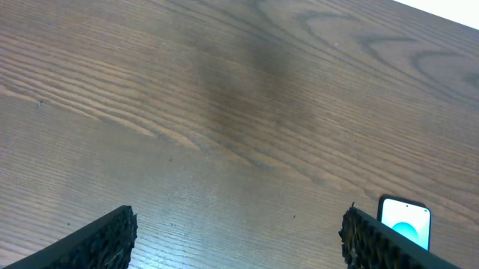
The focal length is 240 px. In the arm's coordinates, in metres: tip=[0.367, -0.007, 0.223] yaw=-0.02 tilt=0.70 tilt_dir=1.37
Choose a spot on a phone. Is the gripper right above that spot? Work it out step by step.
Phone: pixel (403, 214)
Spot straight below the gripper: (213, 200)
Error right in the image ≈ 0.266 m
Error up in the image ≈ -0.018 m
Image right, in the arm's axes = (cos(yaw), sin(yaw)) = (cos(-0.02), sin(-0.02)) = (1.000, -0.020)
Image up, in the arm's axes = (-sin(yaw), cos(yaw)) = (0.020, 1.000)
Move = error right × image right + error up × image up = 0.266 × (1.000, -0.020) + (-0.018) × (0.020, 1.000) = (0.266, -0.023) m
New position = tip + move = (0.367, -0.007) + (0.266, -0.023) = (0.633, -0.030) m
Distance to move = √(0.266² + (-0.023)²) = 0.267 m
Lined up (within 0.02 m)? 0.267 ≥ 0.02, so no
